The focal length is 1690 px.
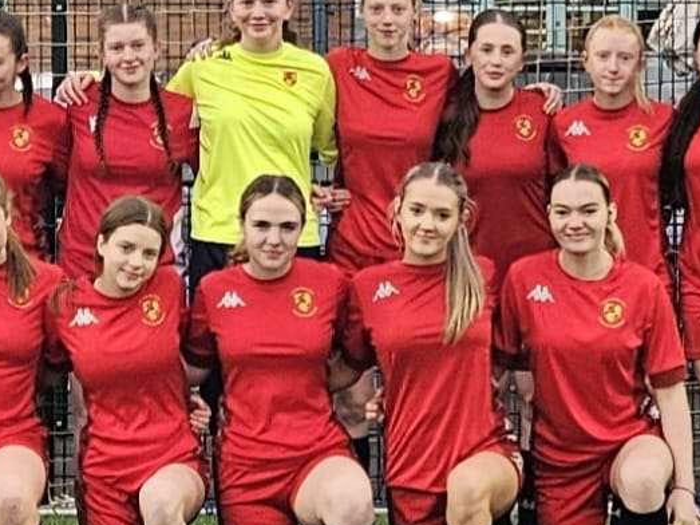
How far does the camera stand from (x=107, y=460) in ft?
14.8

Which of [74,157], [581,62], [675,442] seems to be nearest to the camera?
[675,442]

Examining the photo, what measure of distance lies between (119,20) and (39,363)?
1.15 metres

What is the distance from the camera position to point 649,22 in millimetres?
6947

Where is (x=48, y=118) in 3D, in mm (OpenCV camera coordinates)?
(-952, -456, 5324)

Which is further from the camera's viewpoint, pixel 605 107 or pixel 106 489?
pixel 605 107

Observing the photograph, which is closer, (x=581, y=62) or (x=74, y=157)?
(x=74, y=157)

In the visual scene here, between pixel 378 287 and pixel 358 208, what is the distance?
32.0 inches

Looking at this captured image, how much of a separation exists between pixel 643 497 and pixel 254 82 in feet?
5.87

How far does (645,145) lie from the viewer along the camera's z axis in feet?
17.4

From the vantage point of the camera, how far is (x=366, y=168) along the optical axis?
534cm

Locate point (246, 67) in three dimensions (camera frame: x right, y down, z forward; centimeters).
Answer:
(-32, -60, 526)

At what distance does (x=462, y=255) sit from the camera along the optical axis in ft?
14.7

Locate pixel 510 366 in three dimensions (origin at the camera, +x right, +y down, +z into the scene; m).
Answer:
(0.44, 0.29, 4.69)

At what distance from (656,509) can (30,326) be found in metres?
1.72

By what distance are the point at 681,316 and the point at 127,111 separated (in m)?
1.85

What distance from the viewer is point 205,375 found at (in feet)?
15.4

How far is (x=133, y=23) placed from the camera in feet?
16.8

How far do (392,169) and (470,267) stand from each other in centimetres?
91

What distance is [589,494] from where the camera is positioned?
15.1 ft

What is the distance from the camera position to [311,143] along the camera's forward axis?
538 cm

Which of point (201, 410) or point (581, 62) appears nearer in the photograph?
point (201, 410)

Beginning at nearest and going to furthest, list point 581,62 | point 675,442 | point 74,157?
point 675,442, point 74,157, point 581,62
